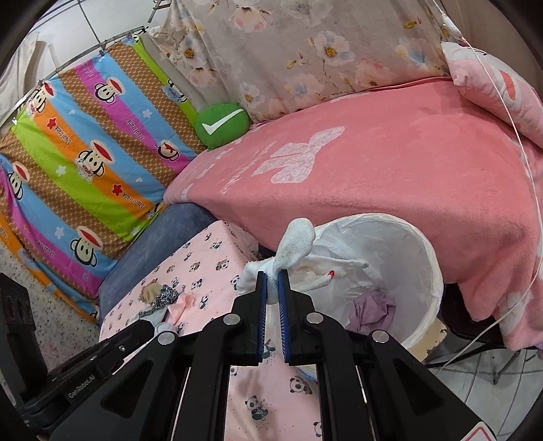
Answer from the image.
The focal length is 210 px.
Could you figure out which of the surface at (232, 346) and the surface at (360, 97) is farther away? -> the surface at (360, 97)
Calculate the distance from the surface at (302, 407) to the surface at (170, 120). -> roughly 138.5 cm
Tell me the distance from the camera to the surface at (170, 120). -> roughly 104.3 cm
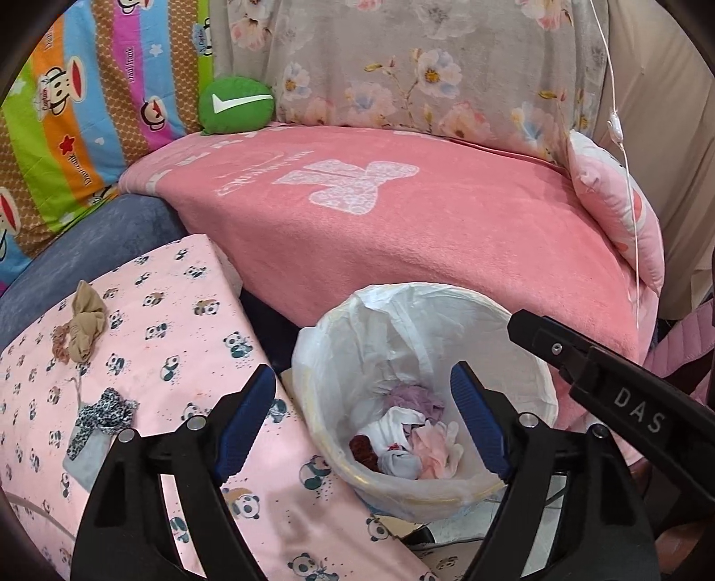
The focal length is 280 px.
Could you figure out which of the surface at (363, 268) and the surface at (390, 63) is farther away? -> the surface at (390, 63)
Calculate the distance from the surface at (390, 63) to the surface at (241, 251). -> roughly 75.7 cm
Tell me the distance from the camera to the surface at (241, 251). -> roughly 48.8 cm
